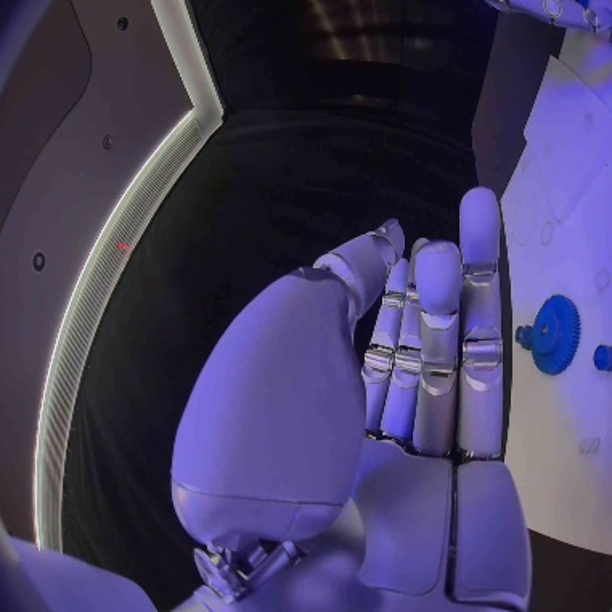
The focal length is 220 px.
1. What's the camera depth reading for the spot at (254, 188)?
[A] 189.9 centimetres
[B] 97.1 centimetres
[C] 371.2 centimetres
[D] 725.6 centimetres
B
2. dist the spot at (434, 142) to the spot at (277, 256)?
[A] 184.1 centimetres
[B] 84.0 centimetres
B
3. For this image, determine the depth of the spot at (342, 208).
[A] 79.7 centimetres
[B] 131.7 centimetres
A
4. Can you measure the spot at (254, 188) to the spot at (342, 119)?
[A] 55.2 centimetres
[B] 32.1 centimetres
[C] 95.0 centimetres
A
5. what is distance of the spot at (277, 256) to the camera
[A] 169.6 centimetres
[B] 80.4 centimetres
B
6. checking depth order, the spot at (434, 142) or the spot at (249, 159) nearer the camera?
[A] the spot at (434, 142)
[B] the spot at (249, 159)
A
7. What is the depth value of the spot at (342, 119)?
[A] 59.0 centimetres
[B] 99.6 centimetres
B
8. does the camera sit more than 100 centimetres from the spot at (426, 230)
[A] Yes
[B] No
B
